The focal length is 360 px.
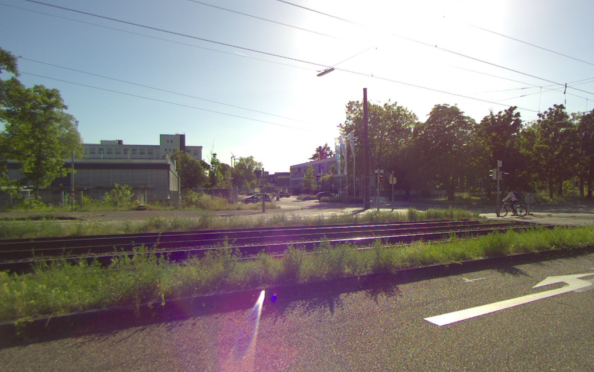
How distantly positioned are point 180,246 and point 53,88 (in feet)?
74.3

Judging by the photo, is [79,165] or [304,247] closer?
[304,247]

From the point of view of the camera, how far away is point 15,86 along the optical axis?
23.3 metres

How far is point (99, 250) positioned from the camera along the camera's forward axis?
8.50m

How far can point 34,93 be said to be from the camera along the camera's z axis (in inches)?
853

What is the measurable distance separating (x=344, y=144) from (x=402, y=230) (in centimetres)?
4481

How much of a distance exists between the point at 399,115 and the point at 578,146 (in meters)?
29.0

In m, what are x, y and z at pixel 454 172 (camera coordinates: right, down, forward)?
(21.76, -1.74, 49.07)

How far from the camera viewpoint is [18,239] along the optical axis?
9822mm

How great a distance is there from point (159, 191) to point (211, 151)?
26.6 ft

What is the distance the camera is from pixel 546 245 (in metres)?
8.29

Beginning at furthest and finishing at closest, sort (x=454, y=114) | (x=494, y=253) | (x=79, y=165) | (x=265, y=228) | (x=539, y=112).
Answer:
(x=539, y=112), (x=454, y=114), (x=79, y=165), (x=265, y=228), (x=494, y=253)

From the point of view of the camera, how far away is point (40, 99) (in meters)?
22.7

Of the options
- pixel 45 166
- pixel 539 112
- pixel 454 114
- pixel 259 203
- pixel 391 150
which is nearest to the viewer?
pixel 45 166

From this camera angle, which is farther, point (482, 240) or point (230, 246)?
point (230, 246)

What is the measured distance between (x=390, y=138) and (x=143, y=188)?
39.0 m

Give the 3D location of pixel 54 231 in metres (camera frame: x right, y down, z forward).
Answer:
(-6.79, 1.23, 10.47)

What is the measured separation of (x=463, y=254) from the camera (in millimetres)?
6973

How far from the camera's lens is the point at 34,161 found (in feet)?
77.1

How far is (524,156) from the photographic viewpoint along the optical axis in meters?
45.8

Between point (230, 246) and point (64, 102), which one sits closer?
point (230, 246)

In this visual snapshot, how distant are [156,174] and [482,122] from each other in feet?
134

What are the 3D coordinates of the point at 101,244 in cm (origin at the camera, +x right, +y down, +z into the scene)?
(-459, 132, 876)
